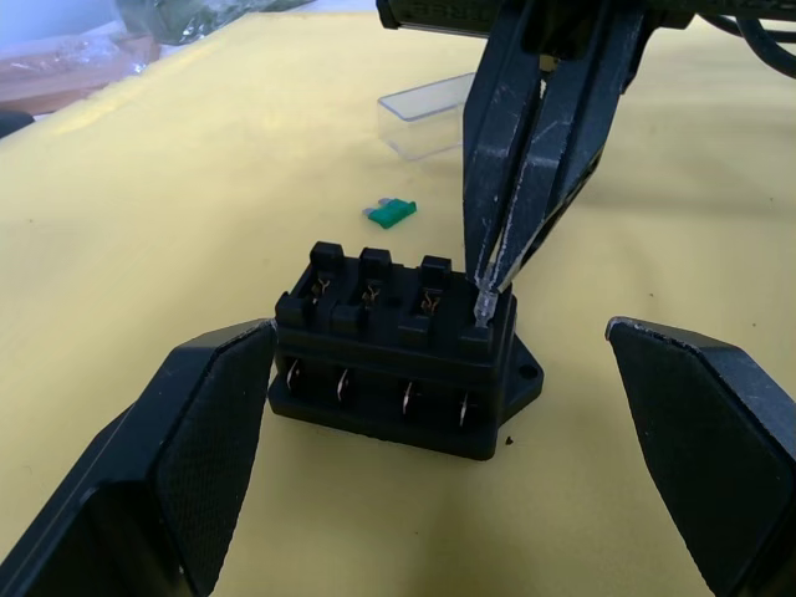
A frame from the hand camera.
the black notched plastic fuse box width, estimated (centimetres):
5.1
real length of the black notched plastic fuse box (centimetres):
7.6
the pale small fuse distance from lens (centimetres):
11.9
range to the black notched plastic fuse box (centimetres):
12.1
